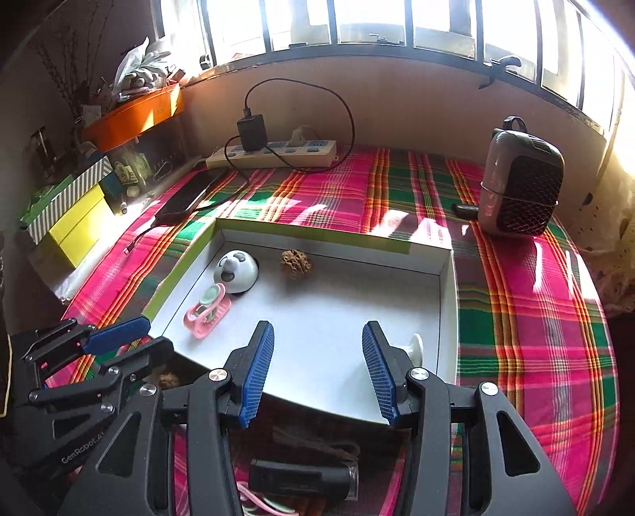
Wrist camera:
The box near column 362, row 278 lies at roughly 22cm from the camera.
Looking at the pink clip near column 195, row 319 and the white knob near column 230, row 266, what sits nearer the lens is the pink clip.
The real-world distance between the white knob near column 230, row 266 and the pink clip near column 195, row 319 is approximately 6cm.
